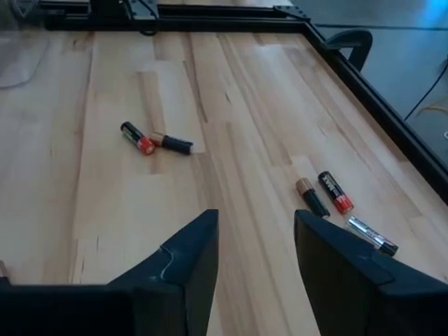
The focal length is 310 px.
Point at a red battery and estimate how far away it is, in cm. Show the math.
Pixel: (338, 196)
Endpoints: (321, 173), (348, 211)
Span in pixels = sqrt((348 - 321)^2 + (211 - 173)^2) = 47 px
Physical span ≈ 4.9 cm
Distance = focal length * physical span / span in pixels = 310 * 4.9 / 47 = 32.3 cm
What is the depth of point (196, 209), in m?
0.293
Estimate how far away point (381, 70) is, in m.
2.319
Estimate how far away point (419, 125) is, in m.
1.882
